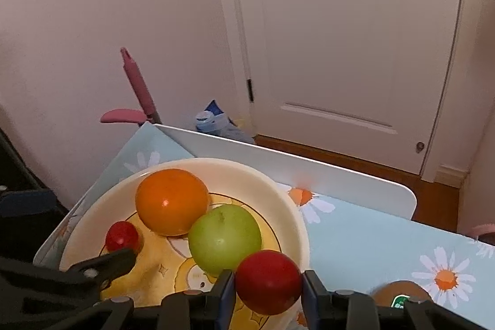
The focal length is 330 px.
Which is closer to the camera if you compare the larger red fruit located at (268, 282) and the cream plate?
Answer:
larger red fruit
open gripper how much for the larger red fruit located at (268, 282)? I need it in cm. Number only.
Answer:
2.7
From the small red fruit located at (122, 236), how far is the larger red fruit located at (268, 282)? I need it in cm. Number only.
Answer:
17.0
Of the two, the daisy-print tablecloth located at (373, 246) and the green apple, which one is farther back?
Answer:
daisy-print tablecloth
